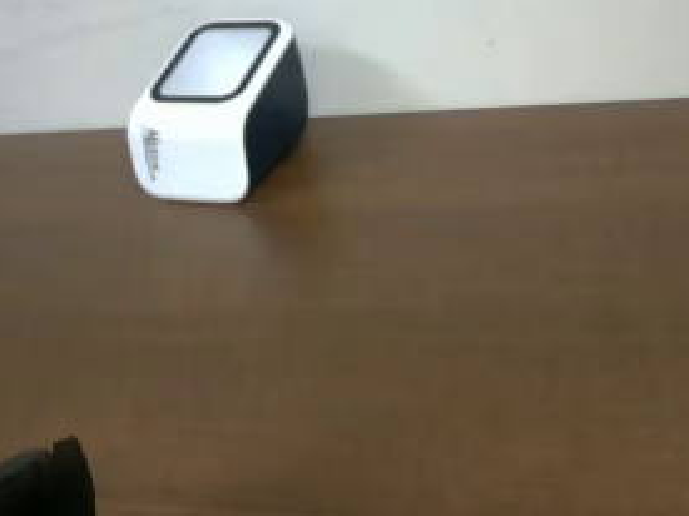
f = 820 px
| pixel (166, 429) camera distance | 381 mm |
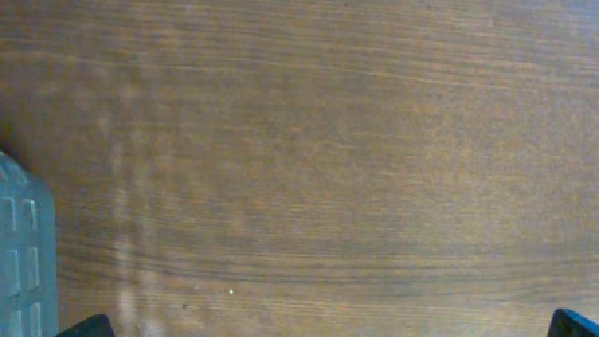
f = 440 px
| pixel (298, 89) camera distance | 351 mm |
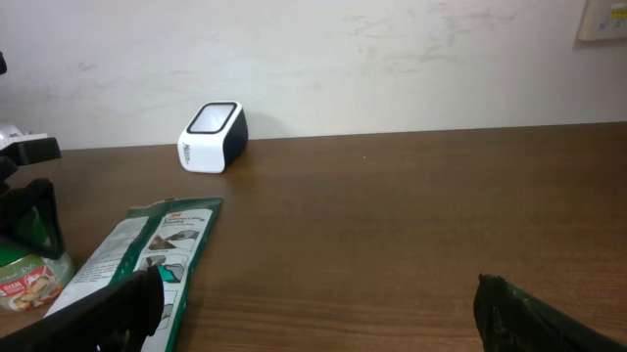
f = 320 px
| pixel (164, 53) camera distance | 590 mm |
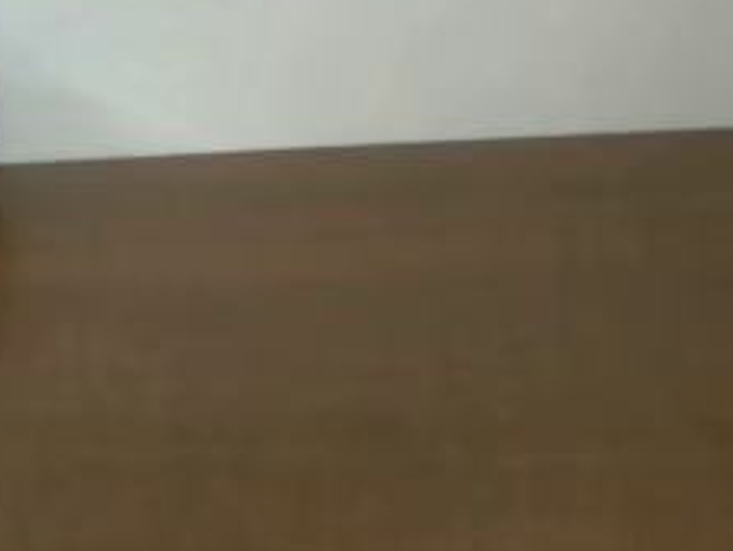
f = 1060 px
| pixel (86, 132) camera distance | 623 mm |
